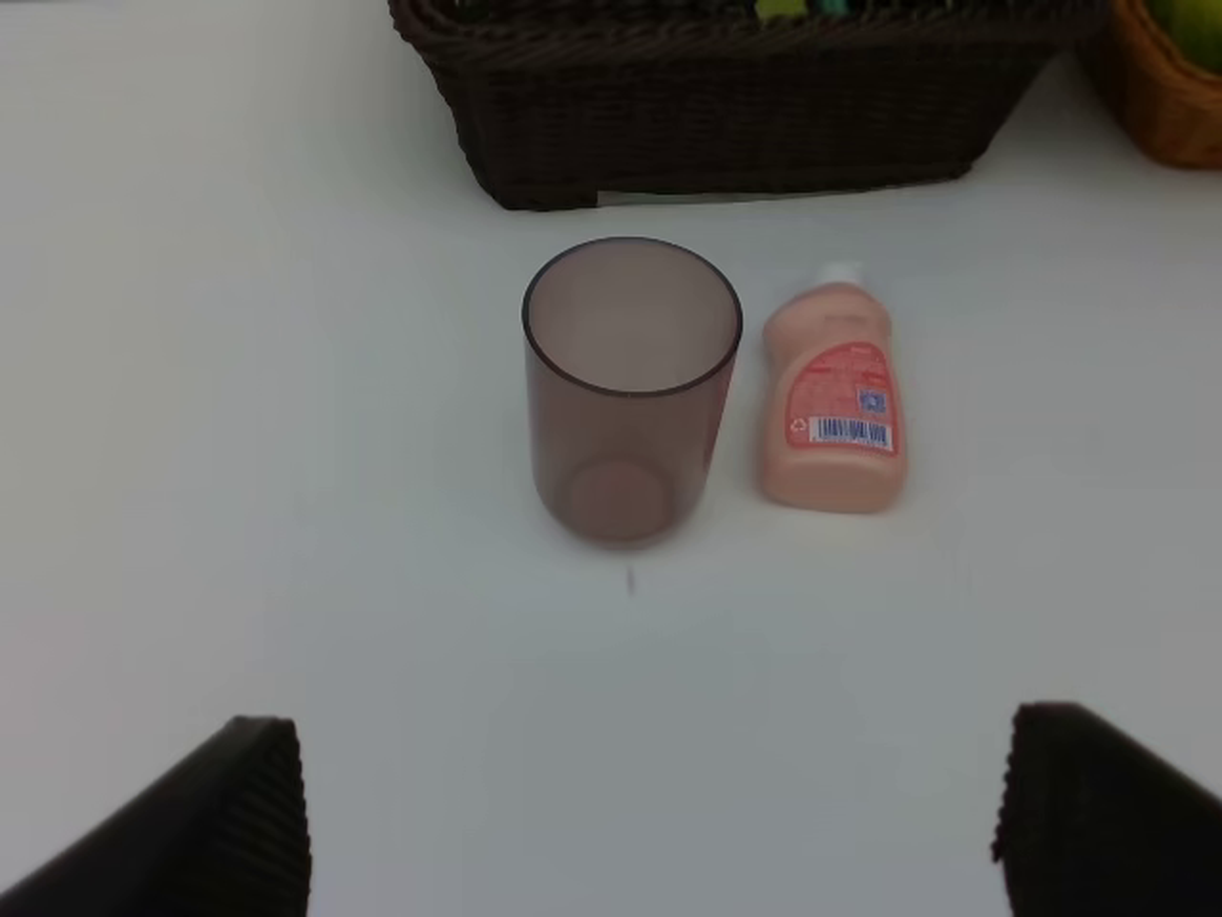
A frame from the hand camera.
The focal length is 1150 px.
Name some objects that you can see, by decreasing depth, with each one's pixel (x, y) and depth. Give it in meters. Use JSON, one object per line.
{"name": "light brown wicker basket", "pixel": [1171, 107], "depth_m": 0.530}
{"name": "dark brown wicker basket", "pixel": [552, 111], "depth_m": 0.472}
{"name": "pink bottle", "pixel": [833, 436], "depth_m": 0.418}
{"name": "translucent brown cup", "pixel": [632, 346], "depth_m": 0.374}

